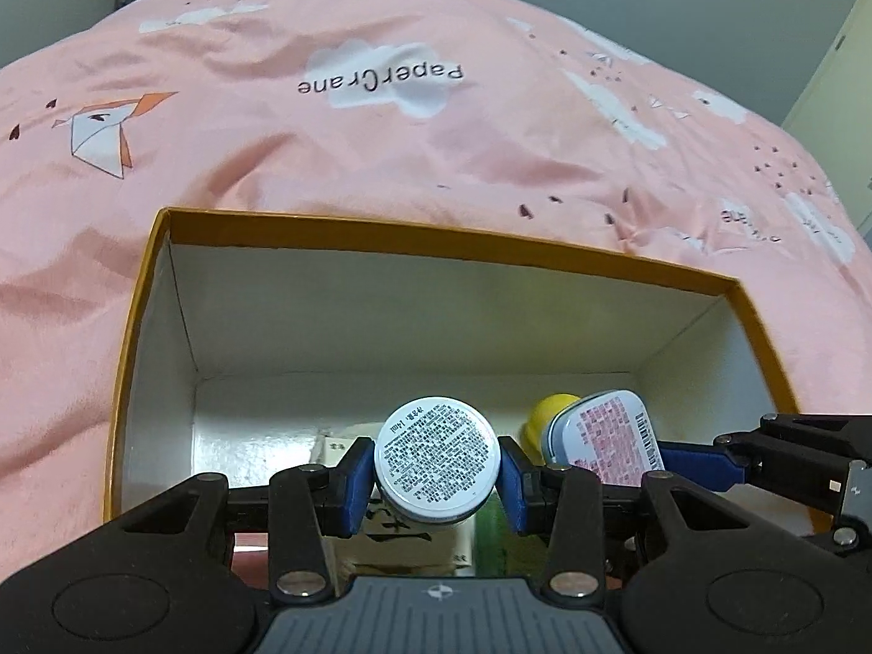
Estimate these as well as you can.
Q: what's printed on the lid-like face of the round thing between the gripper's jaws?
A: small dark text on white
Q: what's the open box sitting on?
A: it's sitting on pink printed fabric that looks like bedding.
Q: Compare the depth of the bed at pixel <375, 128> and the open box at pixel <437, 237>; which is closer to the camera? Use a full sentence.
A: Between the bed at pixel <375, 128> and the open box at pixel <437, 237>, the one closer to the camera is the open box.
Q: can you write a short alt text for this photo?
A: a gripper holds a small round container with a printed label over an open box of assorted items.
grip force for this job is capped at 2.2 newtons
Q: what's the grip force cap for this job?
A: 2.2 newtons
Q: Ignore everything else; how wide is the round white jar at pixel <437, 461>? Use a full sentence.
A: From the image, the width of the round white jar at pixel <437, 461> is estimated at 3.7 cm.
